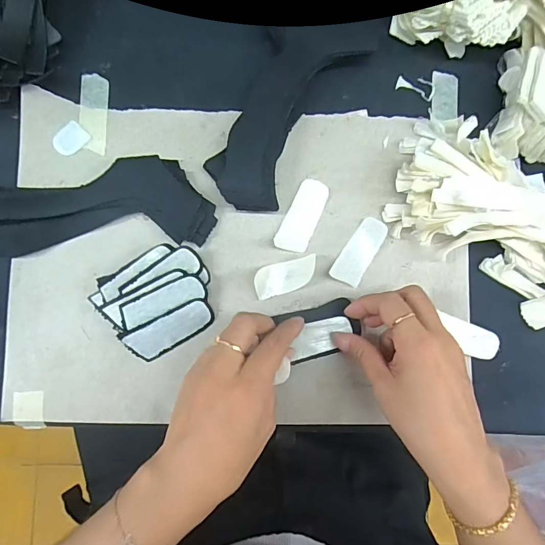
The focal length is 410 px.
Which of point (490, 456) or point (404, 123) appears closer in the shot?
point (490, 456)

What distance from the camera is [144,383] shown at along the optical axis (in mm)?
338

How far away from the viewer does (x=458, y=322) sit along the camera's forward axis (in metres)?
0.353

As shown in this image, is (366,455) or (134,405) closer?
(134,405)

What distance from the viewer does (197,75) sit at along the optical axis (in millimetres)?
370

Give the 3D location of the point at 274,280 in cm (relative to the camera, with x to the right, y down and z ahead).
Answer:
(0.2, 0.7, 34.6)

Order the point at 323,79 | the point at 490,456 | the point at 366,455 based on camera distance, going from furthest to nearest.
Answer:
the point at 366,455 → the point at 323,79 → the point at 490,456

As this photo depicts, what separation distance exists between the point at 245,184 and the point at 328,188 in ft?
0.252

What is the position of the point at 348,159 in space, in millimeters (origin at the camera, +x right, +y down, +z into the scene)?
(68, -101, 366)

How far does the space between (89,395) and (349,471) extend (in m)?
0.271

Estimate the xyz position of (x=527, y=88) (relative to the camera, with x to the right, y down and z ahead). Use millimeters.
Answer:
(209, -151, 336)

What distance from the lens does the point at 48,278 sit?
343mm

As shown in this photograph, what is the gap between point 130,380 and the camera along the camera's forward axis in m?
0.338

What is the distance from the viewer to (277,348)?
0.908 feet

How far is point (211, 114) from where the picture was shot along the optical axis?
36.6 centimetres

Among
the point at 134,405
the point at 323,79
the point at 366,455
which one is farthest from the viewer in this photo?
the point at 366,455

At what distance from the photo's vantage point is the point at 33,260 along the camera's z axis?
34.3cm

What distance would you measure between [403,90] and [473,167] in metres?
0.101

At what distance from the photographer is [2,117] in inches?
13.67

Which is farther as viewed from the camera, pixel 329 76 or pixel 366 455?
pixel 366 455

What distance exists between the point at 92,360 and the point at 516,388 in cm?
36.2

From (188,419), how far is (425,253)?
24.0 centimetres

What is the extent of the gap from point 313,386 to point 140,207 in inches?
8.32
